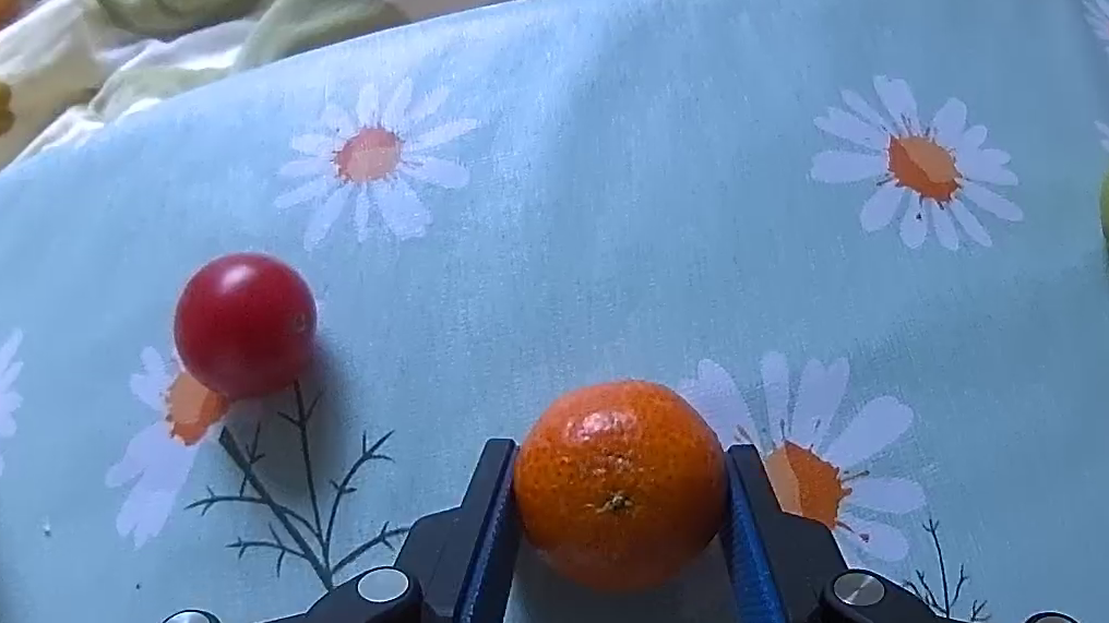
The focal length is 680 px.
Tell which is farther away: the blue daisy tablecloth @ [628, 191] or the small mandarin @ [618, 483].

The blue daisy tablecloth

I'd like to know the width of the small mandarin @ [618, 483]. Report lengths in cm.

Approx. 3cm

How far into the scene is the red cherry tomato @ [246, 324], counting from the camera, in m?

Approx. 0.12m

